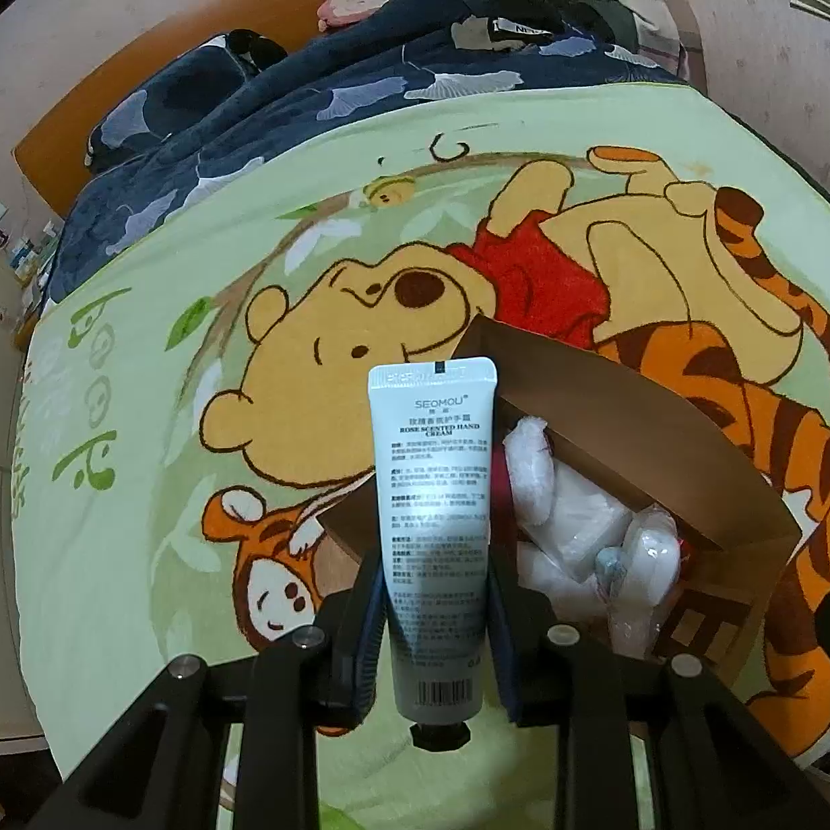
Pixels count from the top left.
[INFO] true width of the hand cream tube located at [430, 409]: 2.8 cm.
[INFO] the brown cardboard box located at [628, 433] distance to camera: 23.5 cm.
